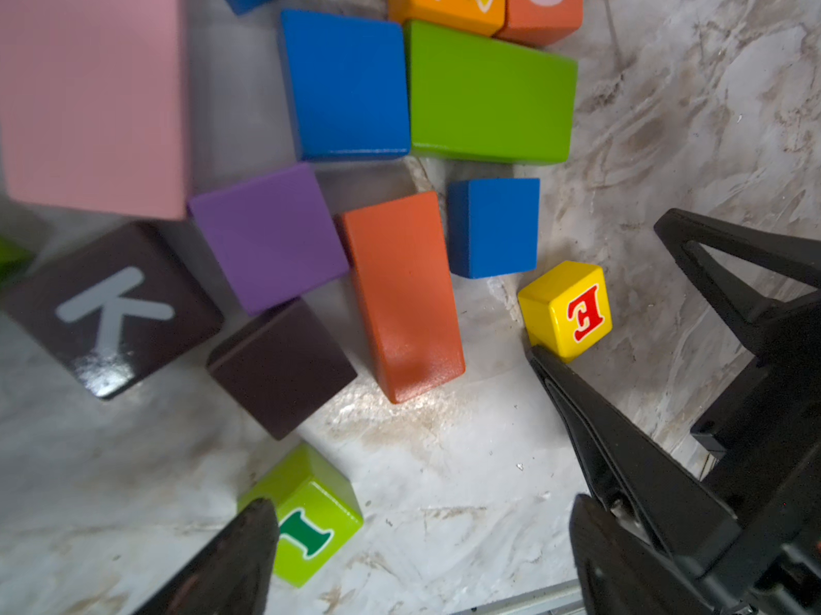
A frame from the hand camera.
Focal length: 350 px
Prompt: Seen from the camera, does reaching the light-blue block near 345,54 from its left put the hand between the plain yellow block near 565,302 and the light-blue block near 345,54? Format: JSON
Response: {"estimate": "no"}

Prompt: Would the dark brown block near 283,366 appear on the right or left if this photo were shown mirrored? Format: JSON
Response: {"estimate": "right"}

Prompt: If something were placed exactly halfway between the light-blue block near 345,54 and the pink block near 87,57, would it appear to the right of the light-blue block near 345,54? Format: JSON
Response: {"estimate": "no"}

Prompt: Is the plain yellow block near 565,302 lost if only the right half of the frame is kept? Format: JSON
Response: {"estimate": "no"}

Prompt: If this photo were mirrored by mistake, on which side of the pink block near 87,57 would the dark brown block near 283,366 appear, left or right? Format: JSON
Response: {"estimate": "left"}

Prompt: Which is safer from a crop that removes the top part of the photo, the light-blue block near 345,54 or the dark brown block near 283,366? Format: JSON
Response: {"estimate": "the dark brown block"}

